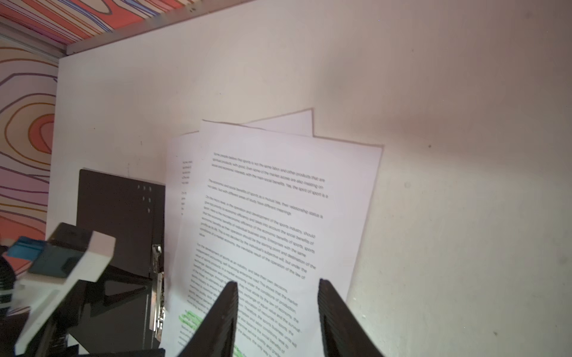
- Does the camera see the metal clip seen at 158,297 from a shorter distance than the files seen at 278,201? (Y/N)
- N
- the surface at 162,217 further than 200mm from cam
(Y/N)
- Y
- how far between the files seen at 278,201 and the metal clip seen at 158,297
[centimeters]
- A string stretched from the files seen at 278,201 to the metal clip seen at 158,297 would measure 22.4cm.
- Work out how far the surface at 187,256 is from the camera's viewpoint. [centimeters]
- In camera coordinates, the surface at 187,256 has a depth of 26.2cm.
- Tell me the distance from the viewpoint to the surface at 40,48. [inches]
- From the lens, the surface at 40,48 is about 17.8in away.
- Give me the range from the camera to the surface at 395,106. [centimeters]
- The camera is separated from the surface at 395,106 by 16.7cm.
